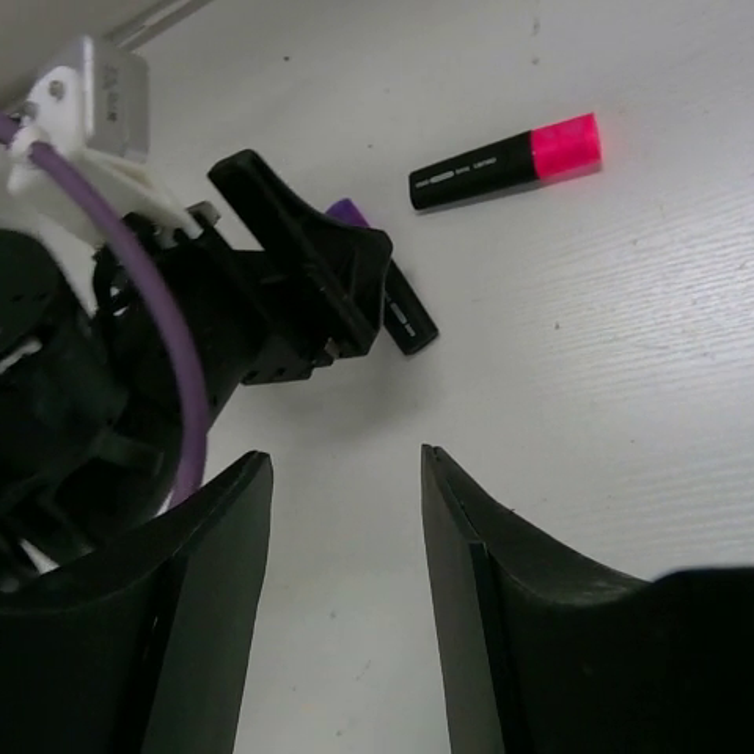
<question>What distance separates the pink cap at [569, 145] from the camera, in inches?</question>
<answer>Roughly 12.4 inches</answer>
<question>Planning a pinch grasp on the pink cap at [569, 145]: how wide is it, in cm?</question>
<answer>Roughly 3.3 centimeters</answer>
